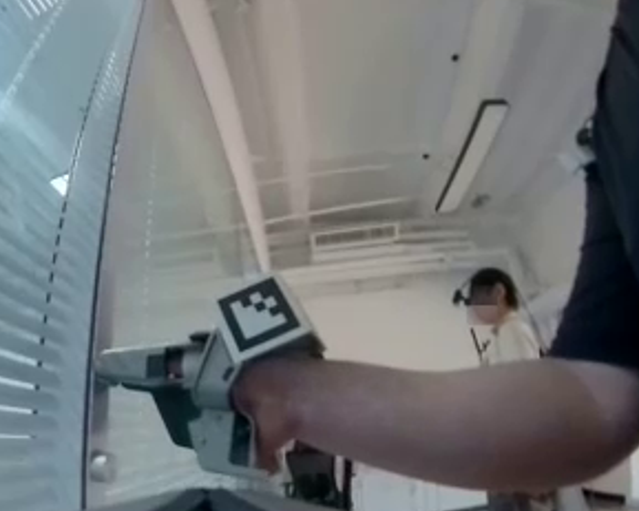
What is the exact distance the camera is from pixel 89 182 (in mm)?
353

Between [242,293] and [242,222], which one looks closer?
[242,293]

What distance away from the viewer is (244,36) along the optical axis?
1879 millimetres

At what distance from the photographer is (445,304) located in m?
3.537

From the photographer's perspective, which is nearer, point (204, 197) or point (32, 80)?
point (32, 80)

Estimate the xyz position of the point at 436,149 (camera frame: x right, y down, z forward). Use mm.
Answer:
(975, -865, 2906)

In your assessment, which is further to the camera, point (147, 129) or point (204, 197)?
point (204, 197)

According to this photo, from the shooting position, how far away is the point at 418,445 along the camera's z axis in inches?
8.46

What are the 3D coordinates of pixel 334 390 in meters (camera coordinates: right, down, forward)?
(0.015, 0.094, 0.232)

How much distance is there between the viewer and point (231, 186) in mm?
1497

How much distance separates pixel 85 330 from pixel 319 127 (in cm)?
252.3

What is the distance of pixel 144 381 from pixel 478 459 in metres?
0.256

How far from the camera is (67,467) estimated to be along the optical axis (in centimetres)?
21.0

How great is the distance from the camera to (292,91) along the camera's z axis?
7.484 feet

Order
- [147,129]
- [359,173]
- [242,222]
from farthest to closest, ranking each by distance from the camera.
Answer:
1. [359,173]
2. [242,222]
3. [147,129]

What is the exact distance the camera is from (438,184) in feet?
10.511

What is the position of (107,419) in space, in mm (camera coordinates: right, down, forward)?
(-219, 175, 277)

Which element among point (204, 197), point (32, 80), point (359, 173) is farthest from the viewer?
point (359, 173)

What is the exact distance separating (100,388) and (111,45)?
1.841 feet

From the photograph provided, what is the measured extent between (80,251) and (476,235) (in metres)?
3.569

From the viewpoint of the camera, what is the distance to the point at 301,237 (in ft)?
11.321

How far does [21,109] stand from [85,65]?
18.6cm

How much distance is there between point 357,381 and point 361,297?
3339mm
